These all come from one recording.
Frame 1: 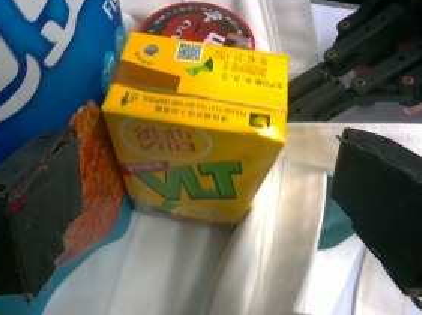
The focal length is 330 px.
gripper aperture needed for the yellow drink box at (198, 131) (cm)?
Approx. 6.3 cm
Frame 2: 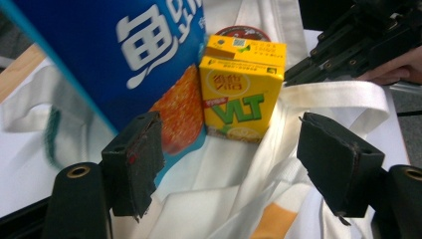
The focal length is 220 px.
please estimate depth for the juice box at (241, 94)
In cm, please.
Approx. 18.0 cm
